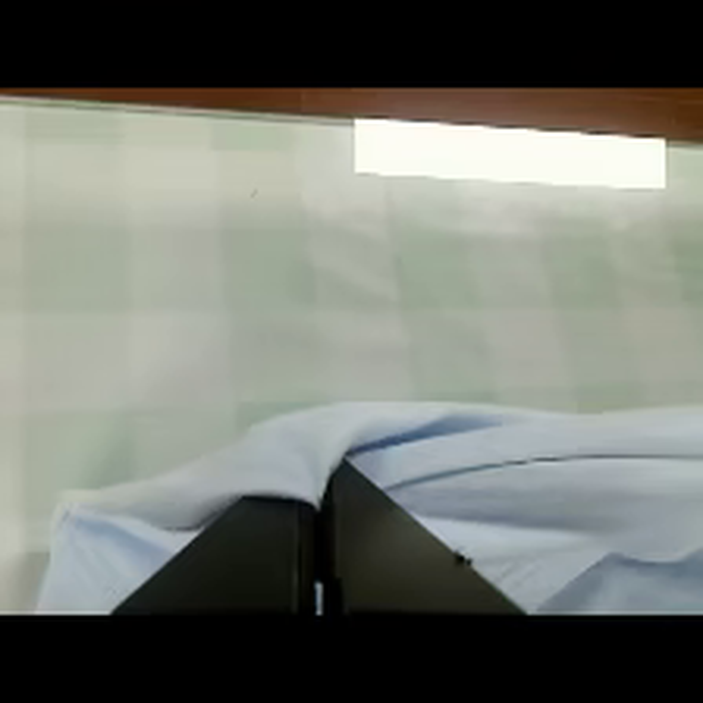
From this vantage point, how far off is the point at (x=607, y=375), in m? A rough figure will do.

0.35 m.

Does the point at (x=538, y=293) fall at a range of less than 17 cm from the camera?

No.

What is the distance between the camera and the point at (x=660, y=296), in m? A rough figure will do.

0.38 m.

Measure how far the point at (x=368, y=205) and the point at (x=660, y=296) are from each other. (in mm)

156 mm.

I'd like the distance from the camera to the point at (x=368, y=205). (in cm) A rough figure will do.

34 cm.

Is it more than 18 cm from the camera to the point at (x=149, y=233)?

Yes.

